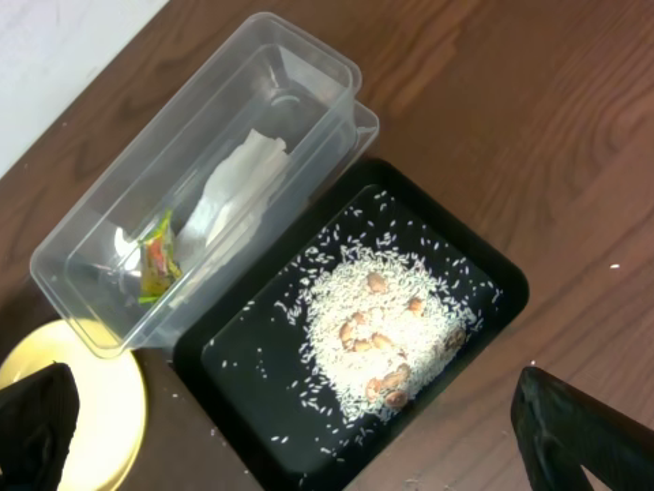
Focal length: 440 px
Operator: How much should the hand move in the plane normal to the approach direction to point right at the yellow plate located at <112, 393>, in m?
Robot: left by 0.180 m, down by 0.251 m
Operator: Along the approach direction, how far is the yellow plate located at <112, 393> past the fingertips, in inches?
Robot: ~10.6 in
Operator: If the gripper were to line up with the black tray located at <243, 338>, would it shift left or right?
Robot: left
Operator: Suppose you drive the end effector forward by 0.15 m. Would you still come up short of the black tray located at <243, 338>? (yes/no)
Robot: yes
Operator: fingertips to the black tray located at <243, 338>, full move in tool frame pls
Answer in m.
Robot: left by 0.046 m, down by 0.191 m, forward by 0.279 m
